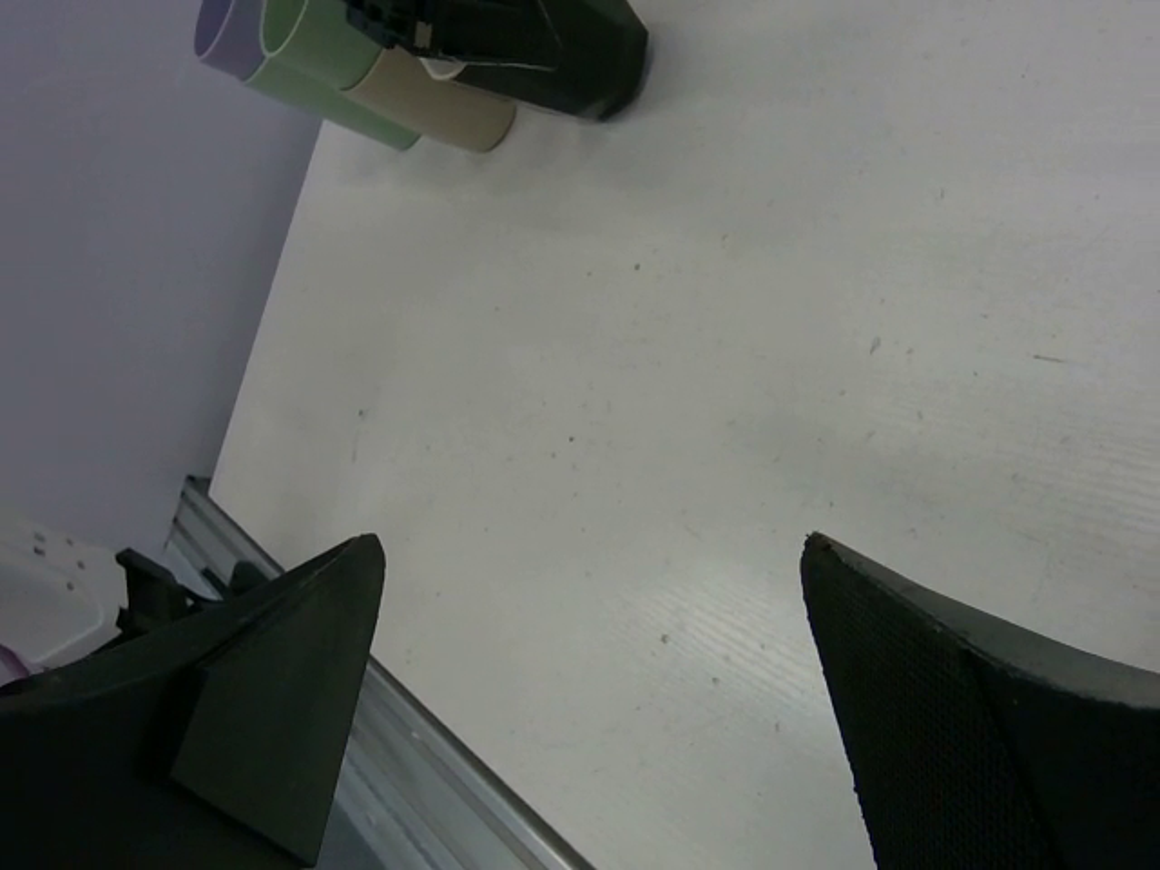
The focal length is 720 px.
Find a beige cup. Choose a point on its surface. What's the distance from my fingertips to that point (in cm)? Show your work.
Where the fingertips would meet: at (587, 532), depth ≈ 14.9 cm
Beige cup: at (468, 118), depth ≈ 47.4 cm
Ahead = object depth - fingertip depth = 47.4 - 14.9 = 32.5 cm
Right of the fingertips ≈ -8.3 cm
Down from the fingertips ≈ -23.7 cm
Total distance = √(ahead² + right² + down²) = √(32.5² + (-8.3)² + (-23.7)²) = 41.1 cm
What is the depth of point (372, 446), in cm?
53.8
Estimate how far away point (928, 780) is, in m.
0.091
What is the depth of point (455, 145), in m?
0.503
